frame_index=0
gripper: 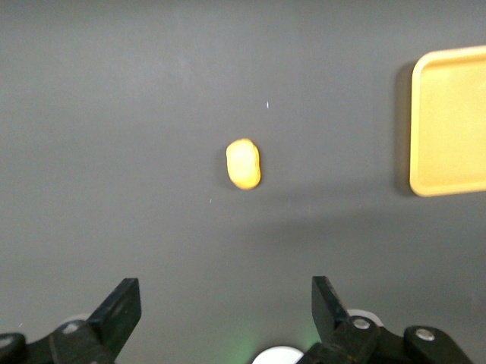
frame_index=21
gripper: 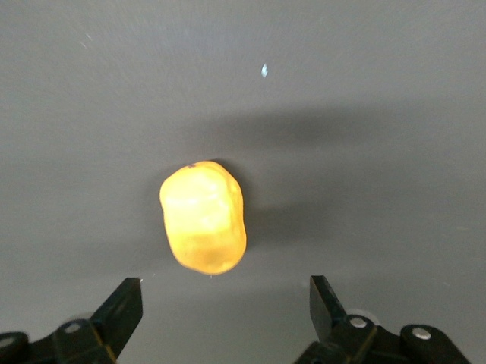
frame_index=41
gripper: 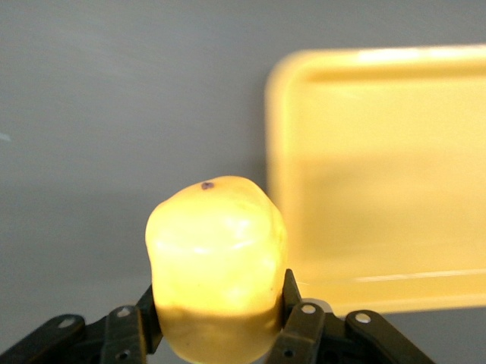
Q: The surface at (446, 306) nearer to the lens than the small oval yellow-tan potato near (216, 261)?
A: No
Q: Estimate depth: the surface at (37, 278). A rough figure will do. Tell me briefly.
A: Around 31 cm.
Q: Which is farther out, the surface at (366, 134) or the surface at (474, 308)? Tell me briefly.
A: The surface at (474, 308) is the more distant one.
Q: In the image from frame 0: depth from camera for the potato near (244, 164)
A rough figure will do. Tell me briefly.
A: About 54 cm.
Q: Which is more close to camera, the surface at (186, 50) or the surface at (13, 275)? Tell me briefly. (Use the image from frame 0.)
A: The surface at (186, 50) is the nearer one.
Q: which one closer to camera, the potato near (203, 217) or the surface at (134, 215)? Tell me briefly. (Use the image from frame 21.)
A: The potato near (203, 217) sits closer.
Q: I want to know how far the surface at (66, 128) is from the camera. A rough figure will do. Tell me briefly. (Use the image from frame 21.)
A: Depth: 22 cm.
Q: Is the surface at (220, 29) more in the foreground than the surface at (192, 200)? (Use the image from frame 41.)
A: No
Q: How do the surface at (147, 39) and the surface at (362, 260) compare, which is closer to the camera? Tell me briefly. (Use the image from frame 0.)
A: The surface at (147, 39) sits closer.
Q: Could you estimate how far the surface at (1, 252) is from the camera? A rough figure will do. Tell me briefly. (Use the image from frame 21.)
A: About 26 cm.
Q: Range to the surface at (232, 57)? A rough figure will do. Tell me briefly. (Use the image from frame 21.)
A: Looks like 21 cm.
